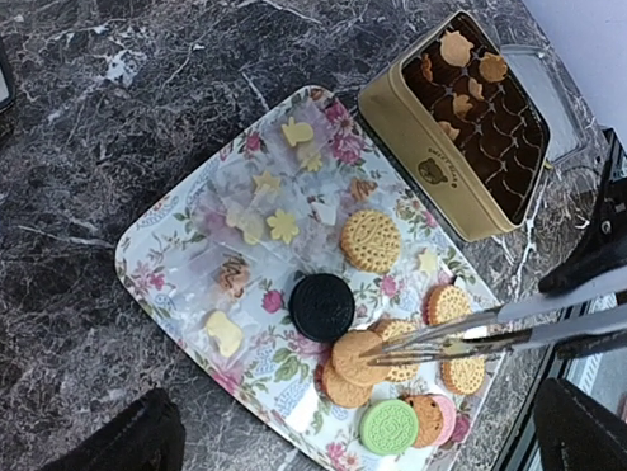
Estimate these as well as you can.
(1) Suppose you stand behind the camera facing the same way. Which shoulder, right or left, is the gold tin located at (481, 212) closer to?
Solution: Right
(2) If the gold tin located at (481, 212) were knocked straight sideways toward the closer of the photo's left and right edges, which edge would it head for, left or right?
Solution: Right
